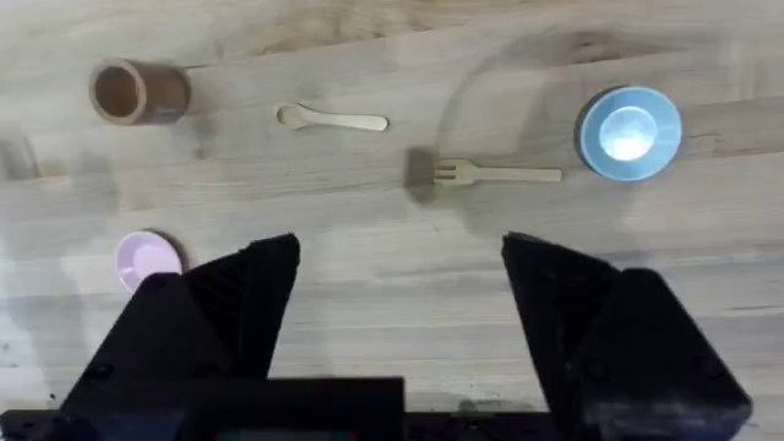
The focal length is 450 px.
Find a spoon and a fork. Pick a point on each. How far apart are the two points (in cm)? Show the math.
Spoon: at (332, 118), depth ≈ 42.4 cm
Fork: at (496, 174), depth ≈ 40.9 cm
Difference in the image plane ≈ 16.1 cm
Depth difference = 42.4 − 40.9 = 1.5 cm
Total distance = √(difference in the image plane² + depth difference²) = √(16.1² + 1.5²) = 16.2 cm
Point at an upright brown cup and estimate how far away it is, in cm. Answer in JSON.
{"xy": [129, 91], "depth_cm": 42.7}
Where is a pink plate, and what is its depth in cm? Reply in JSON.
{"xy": [148, 259], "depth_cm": 49.0}
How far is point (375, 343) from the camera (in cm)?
47.0
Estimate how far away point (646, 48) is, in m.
0.368
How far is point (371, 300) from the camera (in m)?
0.460
